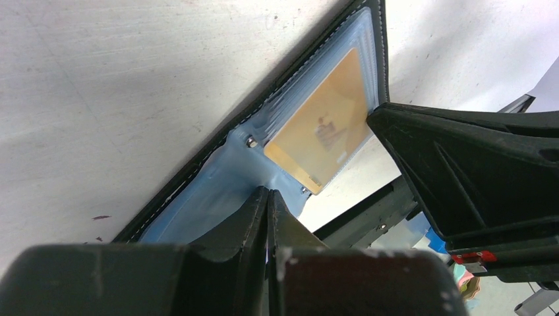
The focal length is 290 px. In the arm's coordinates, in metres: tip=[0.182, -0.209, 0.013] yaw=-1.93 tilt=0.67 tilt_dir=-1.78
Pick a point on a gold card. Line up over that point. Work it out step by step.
Gold card: at (313, 145)
Where the gripper would land: (258, 184)
Gap right in the image: about 0.027 m
Gap up in the image: about 0.022 m
Image right, in the arm's axes = (cos(yaw), sin(yaw)) = (cos(-1.93), sin(-1.93)) = (-0.352, -0.936)
Image up, in the arm's axes = (-sin(yaw), cos(yaw)) = (0.936, -0.352)
Move = gap right * image right + gap up * image up = 0.027 * (-0.352, -0.936) + 0.022 * (0.936, -0.352) = (0.011, -0.033) m
New position = tip + move = (0.182, -0.209) + (0.011, -0.033) = (0.193, -0.242) m
Distance to move = sqrt(0.011^2 + (-0.033)^2) = 0.035 m
Lined up already (within 0.02 m)? 0.035 >= 0.02, so no
